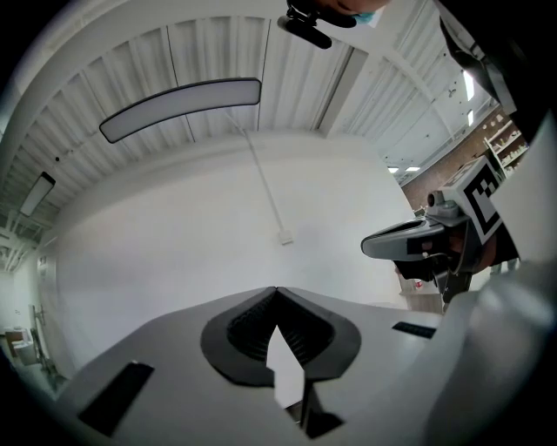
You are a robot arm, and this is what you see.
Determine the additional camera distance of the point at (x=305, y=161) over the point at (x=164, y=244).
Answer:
46.6 cm
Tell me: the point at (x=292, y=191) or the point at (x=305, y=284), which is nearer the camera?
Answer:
the point at (x=305, y=284)
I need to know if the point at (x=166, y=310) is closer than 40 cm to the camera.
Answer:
nope
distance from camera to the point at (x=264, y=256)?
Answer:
84.0 cm
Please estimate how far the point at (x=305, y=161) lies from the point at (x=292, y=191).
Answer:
40.2 cm
